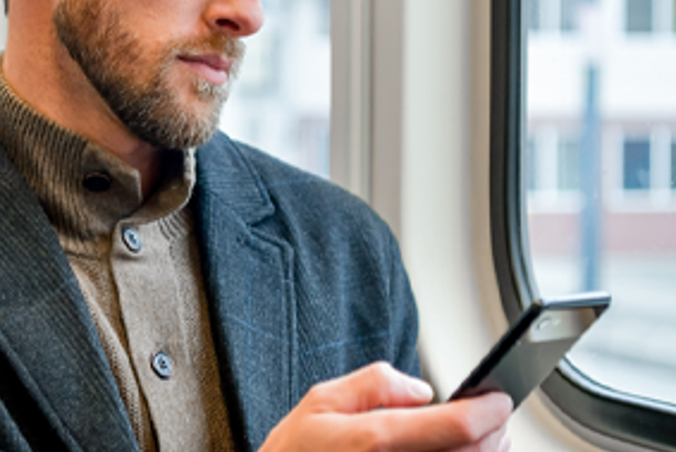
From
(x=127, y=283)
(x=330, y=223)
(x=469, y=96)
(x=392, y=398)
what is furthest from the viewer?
(x=469, y=96)

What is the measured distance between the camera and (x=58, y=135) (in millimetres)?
1402

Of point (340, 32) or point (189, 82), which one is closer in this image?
point (189, 82)

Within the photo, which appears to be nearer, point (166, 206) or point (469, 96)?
point (166, 206)

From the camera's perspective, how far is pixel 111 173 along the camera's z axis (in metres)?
1.40

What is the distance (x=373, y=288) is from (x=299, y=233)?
0.13m

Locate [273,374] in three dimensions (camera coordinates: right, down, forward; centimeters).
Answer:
(-8, 17, 146)

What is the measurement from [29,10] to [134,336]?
1.44 ft

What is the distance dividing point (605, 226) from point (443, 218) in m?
0.30

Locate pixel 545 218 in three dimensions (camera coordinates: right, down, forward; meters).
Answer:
(0.35, -0.01, 2.13)

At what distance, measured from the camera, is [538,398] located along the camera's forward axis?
2.02 metres

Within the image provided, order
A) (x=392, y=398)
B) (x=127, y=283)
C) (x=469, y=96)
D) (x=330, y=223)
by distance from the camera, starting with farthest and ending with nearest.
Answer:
(x=469, y=96)
(x=330, y=223)
(x=127, y=283)
(x=392, y=398)

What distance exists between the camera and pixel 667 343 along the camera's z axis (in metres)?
1.84

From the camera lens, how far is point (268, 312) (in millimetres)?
1480

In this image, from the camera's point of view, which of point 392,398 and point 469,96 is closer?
point 392,398

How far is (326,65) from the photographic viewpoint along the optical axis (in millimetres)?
2302

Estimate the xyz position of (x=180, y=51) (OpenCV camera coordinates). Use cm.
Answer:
(-18, -20, 141)

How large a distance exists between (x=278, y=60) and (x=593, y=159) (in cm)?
74

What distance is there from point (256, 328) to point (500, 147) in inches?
32.9

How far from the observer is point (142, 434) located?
1.35m

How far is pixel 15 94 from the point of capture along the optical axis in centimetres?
147

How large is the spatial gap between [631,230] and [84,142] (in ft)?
3.08

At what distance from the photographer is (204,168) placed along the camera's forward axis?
60.8 inches
